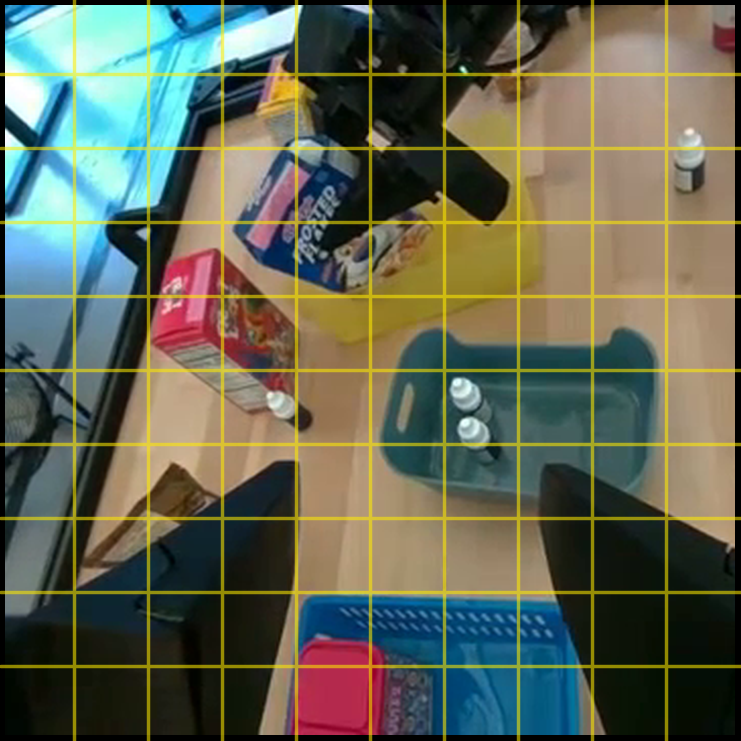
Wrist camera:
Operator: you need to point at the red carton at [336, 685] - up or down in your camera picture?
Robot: Down
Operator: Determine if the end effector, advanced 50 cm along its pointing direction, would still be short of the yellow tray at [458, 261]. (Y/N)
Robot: N
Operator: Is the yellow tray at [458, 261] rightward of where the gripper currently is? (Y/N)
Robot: Y
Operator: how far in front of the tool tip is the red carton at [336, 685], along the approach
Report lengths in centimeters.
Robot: 15.3 cm
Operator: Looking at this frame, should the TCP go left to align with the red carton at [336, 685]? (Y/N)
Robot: Y
